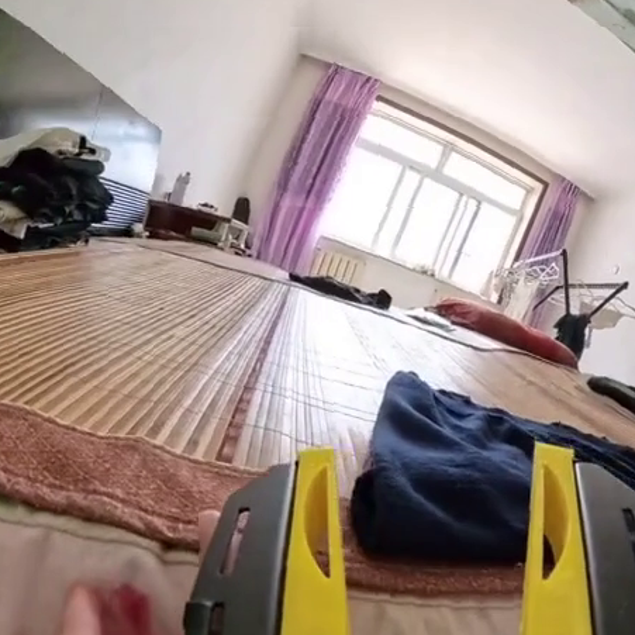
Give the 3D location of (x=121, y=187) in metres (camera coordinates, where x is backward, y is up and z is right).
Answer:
(-2.308, 0.815, -1.175)

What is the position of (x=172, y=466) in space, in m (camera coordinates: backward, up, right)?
(-0.216, -0.079, -0.087)

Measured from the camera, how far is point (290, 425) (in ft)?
1.073

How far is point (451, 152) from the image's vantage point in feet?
16.769

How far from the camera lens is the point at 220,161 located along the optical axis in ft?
13.380

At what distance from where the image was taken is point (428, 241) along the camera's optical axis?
5.333 m

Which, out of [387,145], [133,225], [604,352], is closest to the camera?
[133,225]

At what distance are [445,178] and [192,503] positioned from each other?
5629 millimetres

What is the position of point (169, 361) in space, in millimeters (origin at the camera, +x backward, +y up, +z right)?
(-404, -37, -151)

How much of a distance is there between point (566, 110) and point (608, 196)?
5.574 ft

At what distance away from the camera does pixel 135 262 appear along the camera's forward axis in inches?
42.01

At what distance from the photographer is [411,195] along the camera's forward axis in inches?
205.87

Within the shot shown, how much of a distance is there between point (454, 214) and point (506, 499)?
5.537 metres

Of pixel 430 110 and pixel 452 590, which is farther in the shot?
pixel 430 110

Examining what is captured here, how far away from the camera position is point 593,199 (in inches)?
188.25

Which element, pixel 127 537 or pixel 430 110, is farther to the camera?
pixel 430 110

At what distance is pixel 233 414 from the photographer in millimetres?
318

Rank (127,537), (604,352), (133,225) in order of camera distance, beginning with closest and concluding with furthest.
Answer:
1. (127,537)
2. (133,225)
3. (604,352)

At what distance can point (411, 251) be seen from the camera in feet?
17.596

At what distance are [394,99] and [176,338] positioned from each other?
5.331m

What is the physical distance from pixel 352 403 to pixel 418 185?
17.298ft

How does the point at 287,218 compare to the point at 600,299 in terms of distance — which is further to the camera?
the point at 287,218

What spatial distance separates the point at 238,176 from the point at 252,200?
0.380 m
